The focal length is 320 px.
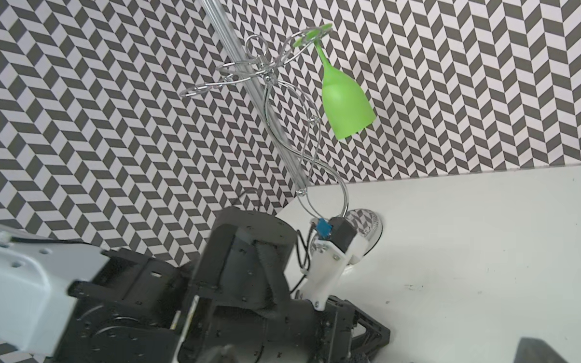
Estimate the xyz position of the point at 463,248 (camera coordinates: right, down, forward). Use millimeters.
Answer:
(248, 91, 427)

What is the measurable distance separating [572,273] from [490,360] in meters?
0.138

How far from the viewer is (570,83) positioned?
0.404 meters

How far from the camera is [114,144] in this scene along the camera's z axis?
71.2 cm

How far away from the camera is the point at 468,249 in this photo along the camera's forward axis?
42.2 centimetres

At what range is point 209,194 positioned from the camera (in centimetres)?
83.4

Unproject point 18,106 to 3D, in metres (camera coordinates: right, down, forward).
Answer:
(-0.433, -0.116, 0.631)

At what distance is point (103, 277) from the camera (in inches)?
10.15

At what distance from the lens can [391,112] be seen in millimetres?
645

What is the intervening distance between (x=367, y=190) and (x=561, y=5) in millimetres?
468

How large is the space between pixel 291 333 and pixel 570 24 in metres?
0.511

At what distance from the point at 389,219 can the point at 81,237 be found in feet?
1.845

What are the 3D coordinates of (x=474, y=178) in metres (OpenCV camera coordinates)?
(0.346, -0.004, 0.550)

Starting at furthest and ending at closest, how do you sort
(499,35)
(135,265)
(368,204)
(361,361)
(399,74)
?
(368,204) > (399,74) > (499,35) > (361,361) > (135,265)

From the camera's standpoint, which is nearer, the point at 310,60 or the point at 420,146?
the point at 420,146

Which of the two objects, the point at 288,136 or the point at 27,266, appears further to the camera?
the point at 288,136

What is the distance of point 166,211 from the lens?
0.774 m

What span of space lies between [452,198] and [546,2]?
0.312 m

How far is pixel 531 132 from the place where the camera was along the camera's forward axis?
47.5 centimetres

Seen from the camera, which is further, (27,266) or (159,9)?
(159,9)

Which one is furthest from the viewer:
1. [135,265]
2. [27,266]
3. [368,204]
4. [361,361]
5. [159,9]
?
[159,9]

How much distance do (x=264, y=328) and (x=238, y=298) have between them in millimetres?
39

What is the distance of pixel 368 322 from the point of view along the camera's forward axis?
370mm
